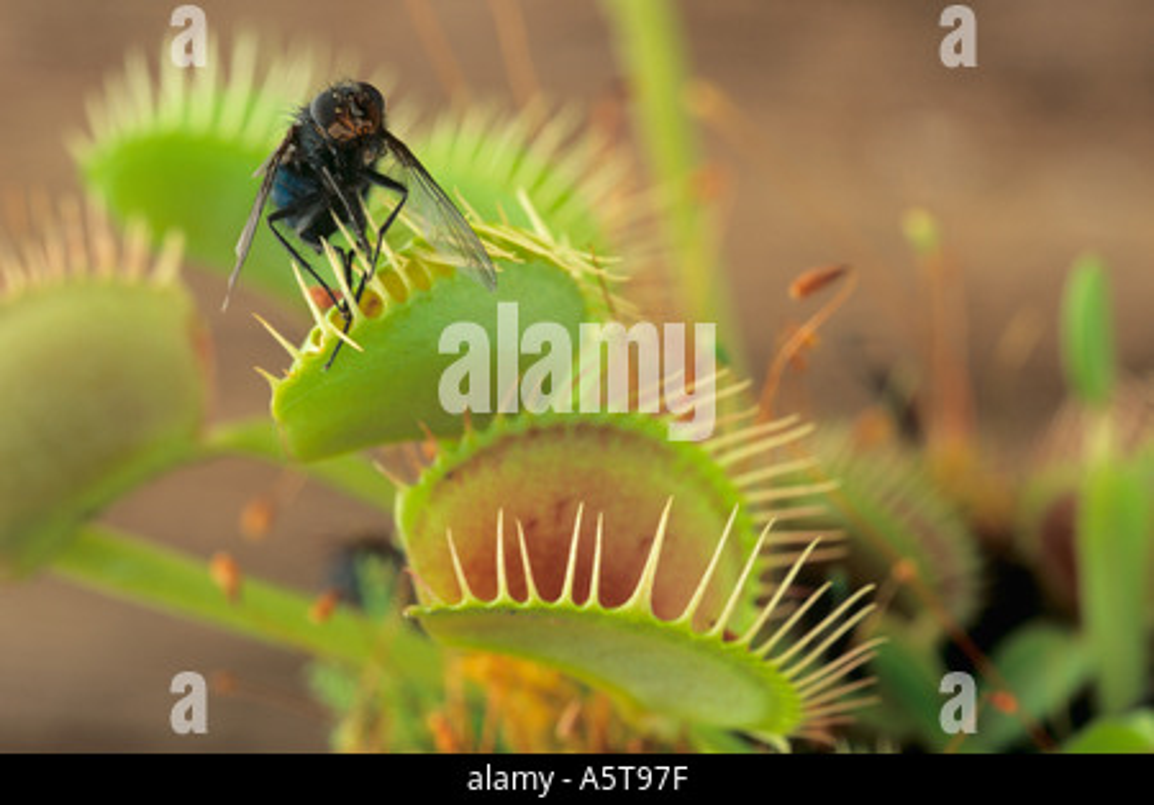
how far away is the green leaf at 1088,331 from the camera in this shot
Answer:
I'd estimate 96 mm.
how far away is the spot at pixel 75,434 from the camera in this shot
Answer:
I'd estimate 92 mm.
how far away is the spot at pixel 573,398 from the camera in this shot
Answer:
I'd estimate 76 mm.
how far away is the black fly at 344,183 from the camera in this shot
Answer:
I'd estimate 74 mm.
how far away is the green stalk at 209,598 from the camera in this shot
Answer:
I'd estimate 99 mm.
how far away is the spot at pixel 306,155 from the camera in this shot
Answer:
I'd estimate 74 mm.
